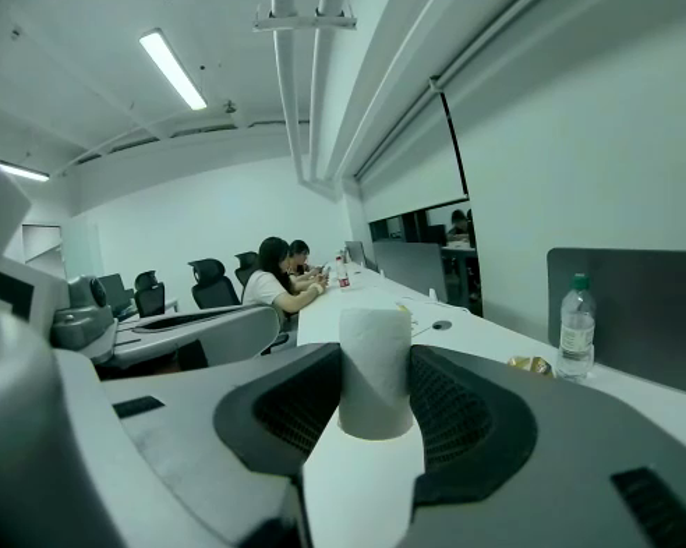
which nearer pixel [502, 250] or the white paper roll:
white paper roll
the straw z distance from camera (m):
No straw in view.
